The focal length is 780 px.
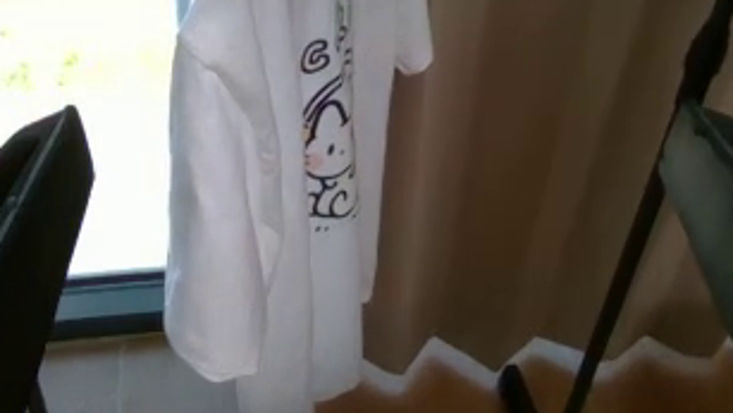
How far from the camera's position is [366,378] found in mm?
1461

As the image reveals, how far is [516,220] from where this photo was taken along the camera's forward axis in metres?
1.23

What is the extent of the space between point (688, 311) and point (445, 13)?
2.794 feet

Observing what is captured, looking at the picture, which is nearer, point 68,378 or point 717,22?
point 717,22

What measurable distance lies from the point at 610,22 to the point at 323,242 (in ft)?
1.57

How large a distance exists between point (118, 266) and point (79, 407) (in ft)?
0.87

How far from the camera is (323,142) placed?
747mm

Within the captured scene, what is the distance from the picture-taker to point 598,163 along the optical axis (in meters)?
1.23

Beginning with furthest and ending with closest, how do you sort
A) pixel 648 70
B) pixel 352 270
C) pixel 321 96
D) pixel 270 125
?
pixel 648 70
pixel 352 270
pixel 321 96
pixel 270 125

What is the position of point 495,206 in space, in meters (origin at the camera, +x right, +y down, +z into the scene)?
(0.198, -0.001, 1.231)

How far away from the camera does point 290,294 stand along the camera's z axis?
0.69 metres

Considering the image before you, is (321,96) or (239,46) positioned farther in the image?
(321,96)

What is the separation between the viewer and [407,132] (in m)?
1.02

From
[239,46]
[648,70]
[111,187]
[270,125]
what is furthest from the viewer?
[111,187]

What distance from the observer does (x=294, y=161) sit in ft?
1.98

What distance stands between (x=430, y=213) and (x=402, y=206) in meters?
0.06

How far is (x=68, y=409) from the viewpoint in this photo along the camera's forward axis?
53.82 inches

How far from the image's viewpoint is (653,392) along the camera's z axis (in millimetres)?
1501

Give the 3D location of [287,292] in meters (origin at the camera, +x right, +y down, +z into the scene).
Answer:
(-0.070, 0.074, 0.688)

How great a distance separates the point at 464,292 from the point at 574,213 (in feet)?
0.77

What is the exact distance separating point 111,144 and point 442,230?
560 millimetres

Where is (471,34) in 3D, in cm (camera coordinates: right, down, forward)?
(13.0, -21.5, 97.5)
